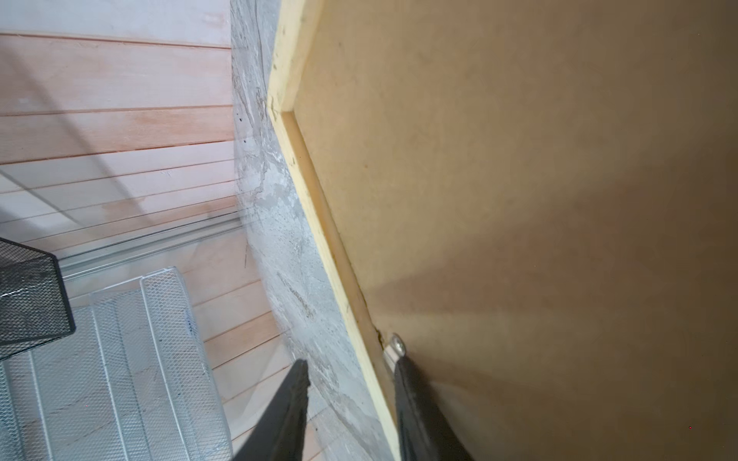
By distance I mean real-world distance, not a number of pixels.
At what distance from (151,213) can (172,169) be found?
0.14 m

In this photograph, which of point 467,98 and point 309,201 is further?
point 309,201

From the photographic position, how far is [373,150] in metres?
0.08

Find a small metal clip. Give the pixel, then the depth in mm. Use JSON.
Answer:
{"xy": [395, 347], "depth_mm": 99}

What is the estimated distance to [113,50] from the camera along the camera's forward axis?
19.8 centimetres

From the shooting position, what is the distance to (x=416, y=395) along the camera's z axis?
0.239 feet

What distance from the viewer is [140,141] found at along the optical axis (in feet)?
0.97

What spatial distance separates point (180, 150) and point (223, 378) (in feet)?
1.44

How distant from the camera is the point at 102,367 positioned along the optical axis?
455 mm

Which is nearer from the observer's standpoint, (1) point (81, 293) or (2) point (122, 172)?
(2) point (122, 172)

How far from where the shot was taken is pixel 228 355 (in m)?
0.55

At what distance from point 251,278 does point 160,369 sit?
219mm

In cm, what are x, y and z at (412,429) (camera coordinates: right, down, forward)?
(1.7, 5.3, 7.1)

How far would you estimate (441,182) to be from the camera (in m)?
0.06

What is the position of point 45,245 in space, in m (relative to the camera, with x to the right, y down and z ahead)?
(-0.487, 0.029, 0.410)

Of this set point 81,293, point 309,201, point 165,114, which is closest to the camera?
point 309,201

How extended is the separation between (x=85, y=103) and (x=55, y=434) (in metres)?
0.52

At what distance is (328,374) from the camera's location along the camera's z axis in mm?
257
